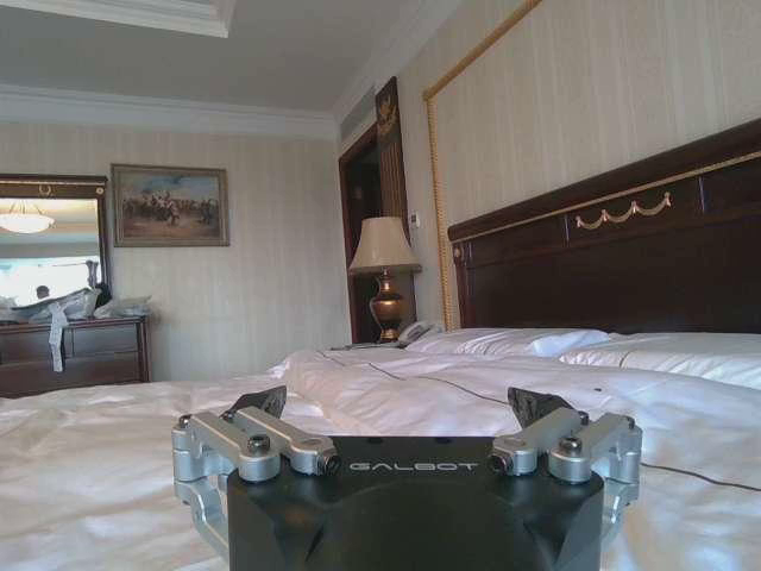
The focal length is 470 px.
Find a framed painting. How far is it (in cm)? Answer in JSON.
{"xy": [164, 205], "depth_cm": 351.9}
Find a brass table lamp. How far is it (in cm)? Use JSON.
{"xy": [384, 252], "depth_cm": 264.2}
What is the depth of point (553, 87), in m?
1.777
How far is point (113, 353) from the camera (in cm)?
289.9
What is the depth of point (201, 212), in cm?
362.2
